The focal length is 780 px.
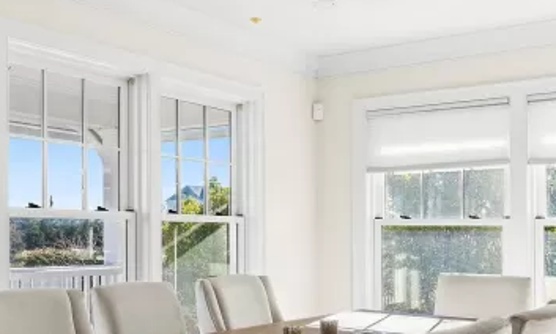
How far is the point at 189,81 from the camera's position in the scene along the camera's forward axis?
4833mm

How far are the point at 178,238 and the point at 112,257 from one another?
0.63 m

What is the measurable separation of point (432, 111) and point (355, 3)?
1.28 meters

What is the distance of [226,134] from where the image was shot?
544 cm

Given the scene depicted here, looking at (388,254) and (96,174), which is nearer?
(96,174)

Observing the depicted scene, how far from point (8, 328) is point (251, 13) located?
283 centimetres

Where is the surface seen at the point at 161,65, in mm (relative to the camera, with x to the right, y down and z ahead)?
(-692, -599, 4598)

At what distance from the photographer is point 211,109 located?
5317mm

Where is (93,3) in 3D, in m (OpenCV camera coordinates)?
(-0.99, -0.87, 4.14)

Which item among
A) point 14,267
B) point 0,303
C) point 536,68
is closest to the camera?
point 0,303

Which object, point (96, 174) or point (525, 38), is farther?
point (525, 38)

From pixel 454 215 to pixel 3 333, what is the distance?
372cm

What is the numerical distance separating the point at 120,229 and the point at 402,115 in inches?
93.6

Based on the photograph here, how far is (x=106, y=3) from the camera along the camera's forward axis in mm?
4213

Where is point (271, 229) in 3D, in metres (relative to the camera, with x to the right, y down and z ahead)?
(-0.05, 0.44, 5.54)

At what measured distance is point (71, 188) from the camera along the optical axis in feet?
13.5

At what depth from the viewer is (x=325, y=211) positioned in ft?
19.9

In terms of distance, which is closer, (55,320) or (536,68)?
(55,320)

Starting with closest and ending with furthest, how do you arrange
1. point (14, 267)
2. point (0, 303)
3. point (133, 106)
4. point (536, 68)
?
point (0, 303) < point (14, 267) < point (133, 106) < point (536, 68)

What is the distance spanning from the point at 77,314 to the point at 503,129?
3.48 m

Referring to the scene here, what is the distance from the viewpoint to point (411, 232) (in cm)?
577

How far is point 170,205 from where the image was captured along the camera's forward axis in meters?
4.88

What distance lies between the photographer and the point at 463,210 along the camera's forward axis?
5.57 m
